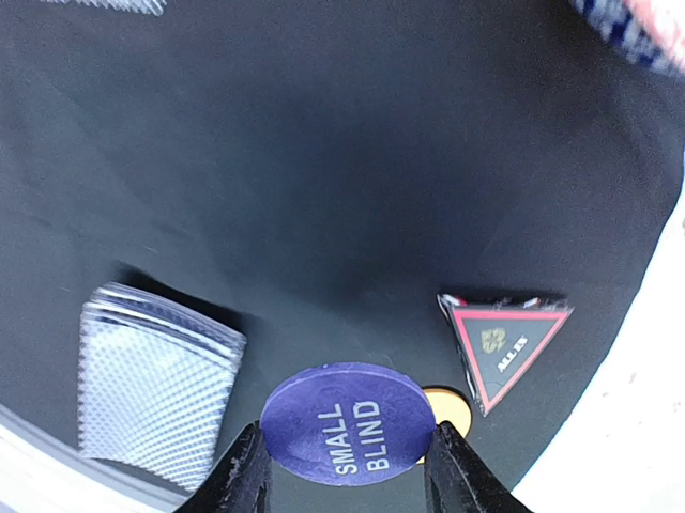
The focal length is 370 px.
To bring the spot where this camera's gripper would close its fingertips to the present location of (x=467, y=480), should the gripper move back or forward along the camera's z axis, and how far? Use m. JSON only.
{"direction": "back", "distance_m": 0.031}

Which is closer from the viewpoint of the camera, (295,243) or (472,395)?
(295,243)

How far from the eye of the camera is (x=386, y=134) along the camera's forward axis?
0.13m

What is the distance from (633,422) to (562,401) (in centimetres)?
9.8

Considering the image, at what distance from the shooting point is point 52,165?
0.12 metres

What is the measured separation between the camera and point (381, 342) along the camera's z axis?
0.496ft

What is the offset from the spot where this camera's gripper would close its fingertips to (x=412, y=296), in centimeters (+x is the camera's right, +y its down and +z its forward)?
(2.6, -3.5, 5.4)

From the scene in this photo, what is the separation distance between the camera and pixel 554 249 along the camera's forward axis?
5.81 inches

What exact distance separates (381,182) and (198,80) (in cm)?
8.1

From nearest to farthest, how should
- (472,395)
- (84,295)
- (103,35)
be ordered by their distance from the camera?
1. (103,35)
2. (84,295)
3. (472,395)

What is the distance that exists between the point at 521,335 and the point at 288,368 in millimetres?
103

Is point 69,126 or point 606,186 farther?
point 606,186

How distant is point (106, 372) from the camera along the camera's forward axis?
0.395 feet

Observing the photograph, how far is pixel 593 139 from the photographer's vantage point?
13.6cm

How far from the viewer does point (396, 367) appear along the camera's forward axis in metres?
0.15

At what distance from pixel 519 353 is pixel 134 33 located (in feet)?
0.71

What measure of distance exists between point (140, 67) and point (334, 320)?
13.1cm

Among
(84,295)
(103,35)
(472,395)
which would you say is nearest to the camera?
(103,35)

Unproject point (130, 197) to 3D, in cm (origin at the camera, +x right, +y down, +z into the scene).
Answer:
(-8.6, -2.3, 12.9)

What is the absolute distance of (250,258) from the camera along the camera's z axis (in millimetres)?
138

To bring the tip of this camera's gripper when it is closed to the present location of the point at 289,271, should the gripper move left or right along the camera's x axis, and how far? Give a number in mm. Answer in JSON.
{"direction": "left", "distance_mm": 23}

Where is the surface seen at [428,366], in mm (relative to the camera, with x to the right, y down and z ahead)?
(38, 50, 156)

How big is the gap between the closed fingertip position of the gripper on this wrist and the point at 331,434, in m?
0.01

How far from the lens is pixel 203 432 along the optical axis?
0.13 metres

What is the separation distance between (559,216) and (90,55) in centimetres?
21.7

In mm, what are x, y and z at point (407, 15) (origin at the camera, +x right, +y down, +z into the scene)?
(24, -93, 119)
